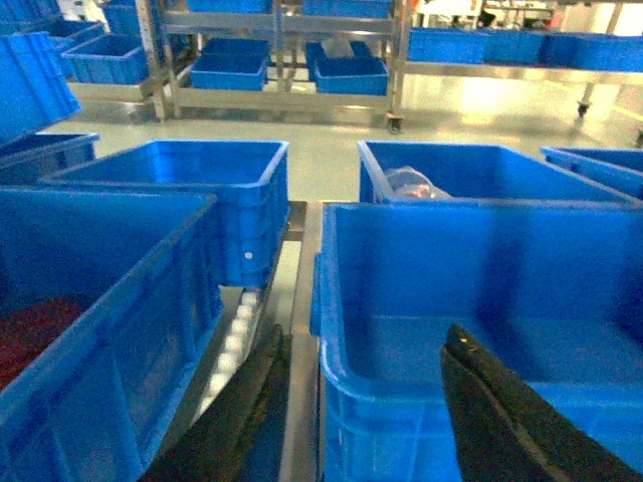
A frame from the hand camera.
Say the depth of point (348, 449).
about 22.6 centimetres
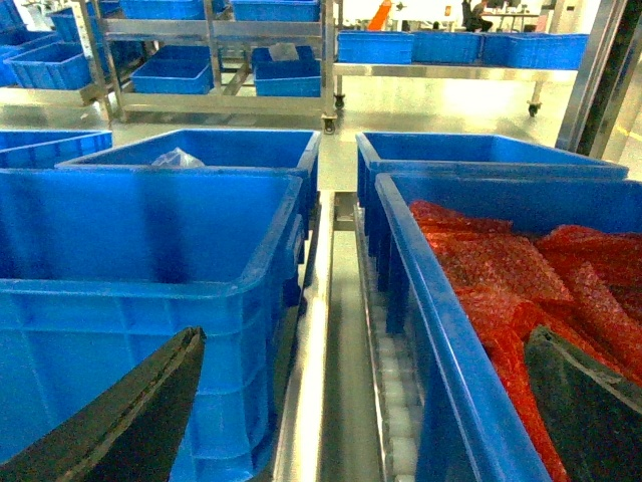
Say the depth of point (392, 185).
about 47.6 centimetres
